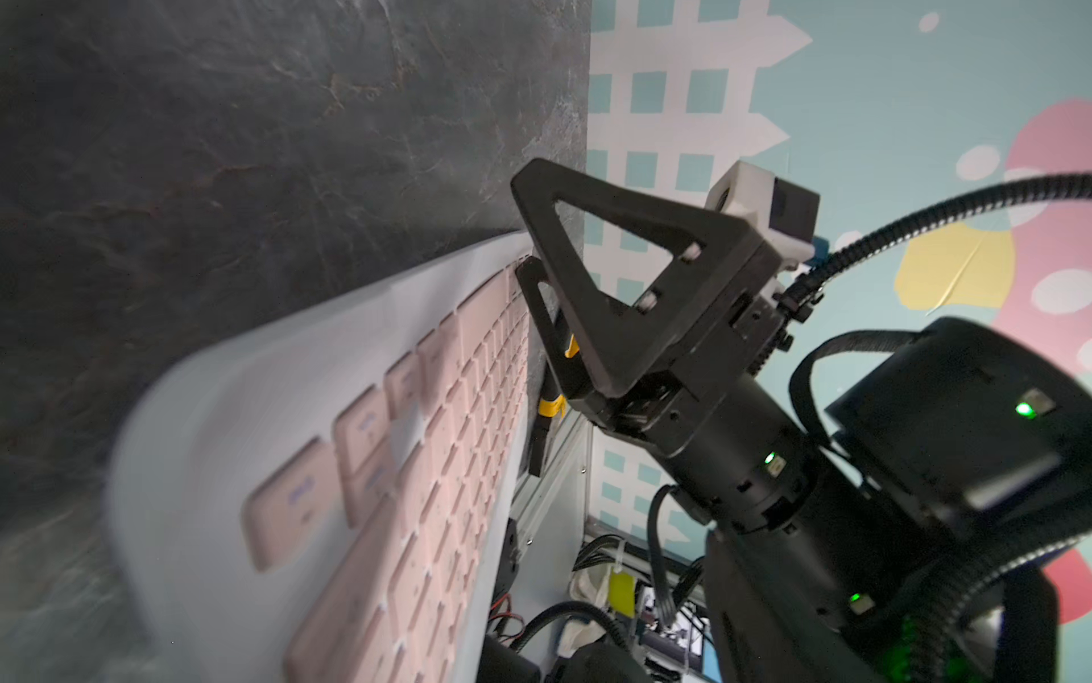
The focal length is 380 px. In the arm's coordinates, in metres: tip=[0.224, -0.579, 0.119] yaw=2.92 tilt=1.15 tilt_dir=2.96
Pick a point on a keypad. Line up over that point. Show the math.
Keypad: pixel (450, 450)
Going straight down, the gripper lands at: (551, 548)
Gap right in the picture ≈ 0.018 m (measured in the arm's xy plane; from this camera angle, the point appears left of the landing spot)
Gap up in the picture ≈ -0.001 m
Picture right, in the arm's axes = (cos(yaw), sin(yaw)) = (cos(2.92), sin(2.92)) = (-0.976, 0.220)
Picture up, in the arm's axes = (-sin(yaw), cos(yaw)) = (-0.220, -0.976)
Move = gap right * picture right + gap up * picture up = 0.018 * (-0.976, 0.220) + (-0.001) * (-0.220, -0.976) = (-0.017, 0.005) m
New position = tip + move = (0.224, -0.579) + (-0.017, 0.005) = (0.207, -0.574) m
Distance to move = sqrt((-0.017)^2 + 0.005^2) = 0.018 m
Lined up to begin with (within 0.02 m)? 0.018 < 0.02, so yes
